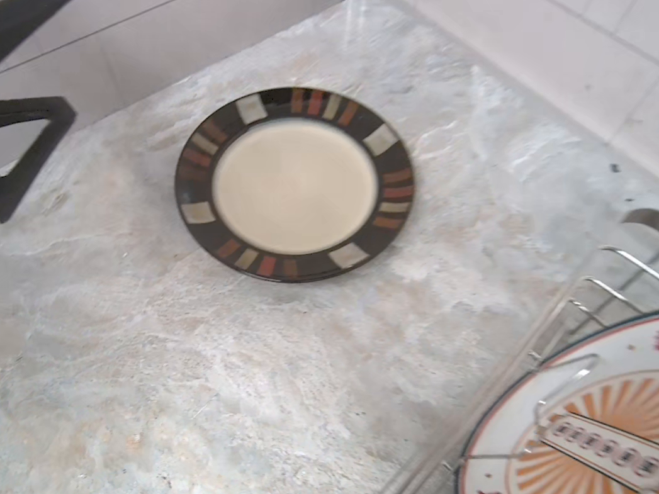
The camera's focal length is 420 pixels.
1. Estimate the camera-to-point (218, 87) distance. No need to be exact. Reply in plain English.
It's 0.50 metres away.
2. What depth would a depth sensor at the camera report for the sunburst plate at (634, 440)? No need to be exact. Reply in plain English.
Close to 0.21 metres.
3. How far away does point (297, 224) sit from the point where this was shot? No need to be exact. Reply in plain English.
Looks like 0.39 metres.
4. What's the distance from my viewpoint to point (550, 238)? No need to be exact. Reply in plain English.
Approximately 0.42 metres.
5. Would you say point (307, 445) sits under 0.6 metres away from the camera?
yes
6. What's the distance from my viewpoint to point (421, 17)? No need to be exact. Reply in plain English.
Around 0.62 metres.
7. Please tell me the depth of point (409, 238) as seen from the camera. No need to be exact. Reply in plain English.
I'd estimate 0.41 metres.
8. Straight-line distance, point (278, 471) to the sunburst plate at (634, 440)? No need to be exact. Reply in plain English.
About 0.21 metres apart.
